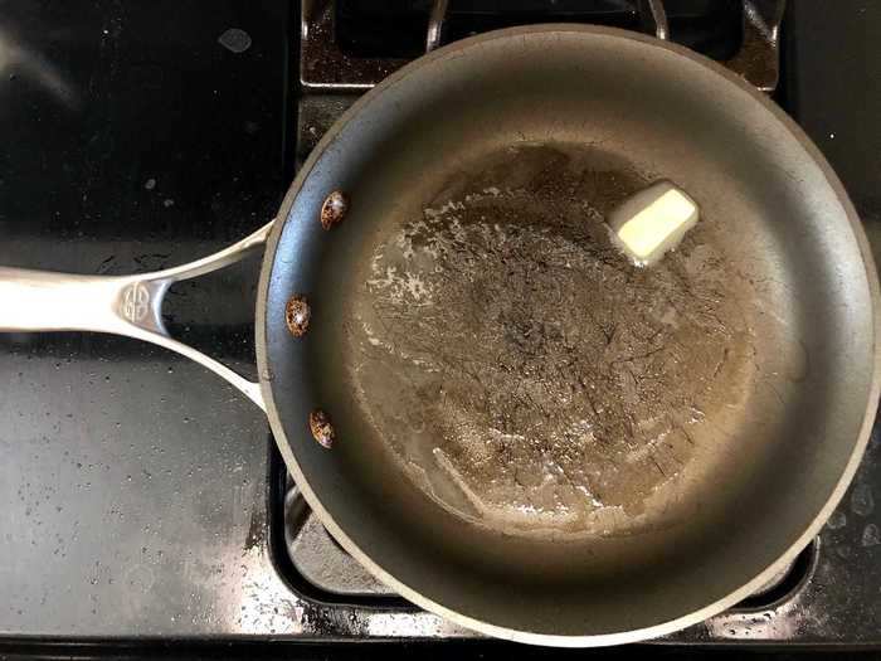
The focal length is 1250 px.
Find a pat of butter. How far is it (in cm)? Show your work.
Position in the image: (653, 222)
Endpoints: (619, 247), (687, 195)
Span in the image = √((687 − 619)² + (247 − 195)²) = 86 px
Real span ≈ 3.6 cm
Depth = focal length × real span / span in the image = 1250 × 3.6 / 86 = 52.3 cm
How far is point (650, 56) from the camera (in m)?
0.495
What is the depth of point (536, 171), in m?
0.543
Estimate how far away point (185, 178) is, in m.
0.535
